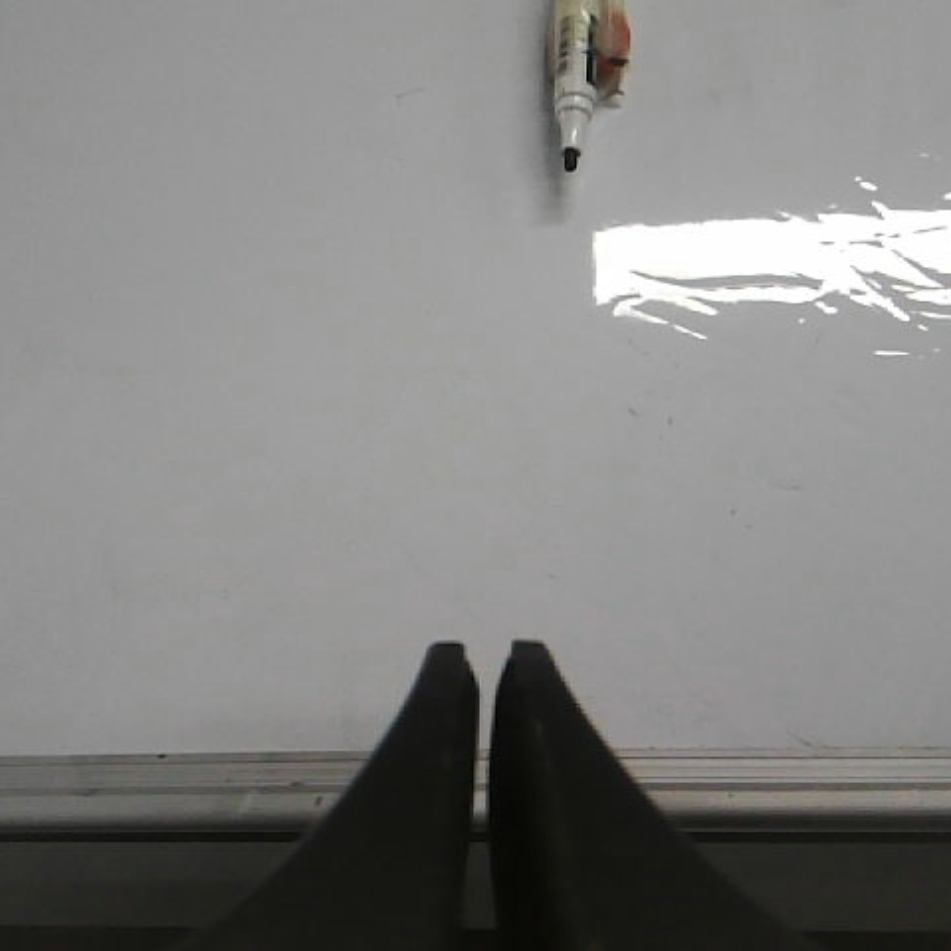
The side offset from the fingertips to the marker works out to 3.8 centimetres right.
To be level with the marker, the gripper must still advance 26.0 centimetres.
In the end effector frame, the vertical misalignment between the approach axis and the marker is 7.2 centimetres up.
